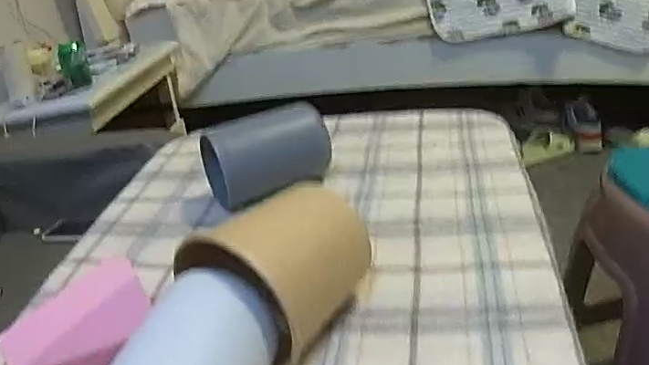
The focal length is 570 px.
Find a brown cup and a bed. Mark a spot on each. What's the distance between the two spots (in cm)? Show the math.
Brown cup: pixel (286, 263), depth ≈ 27.5 cm
Bed: pixel (455, 16), depth ≈ 140.7 cm
Difference across the image ≈ 64.4 cm
Depth difference = 140.7 − 27.5 = 113.2 cm
Total distance = √(difference across the image² + depth difference²) = √(64.4² + 113.2²) = 130.2 cm
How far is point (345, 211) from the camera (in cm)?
32.4
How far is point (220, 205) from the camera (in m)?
0.477
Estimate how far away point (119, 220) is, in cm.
47.2
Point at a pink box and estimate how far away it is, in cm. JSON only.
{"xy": [76, 331], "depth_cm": 26.9}
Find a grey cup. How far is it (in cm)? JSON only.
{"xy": [267, 167], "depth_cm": 45.1}
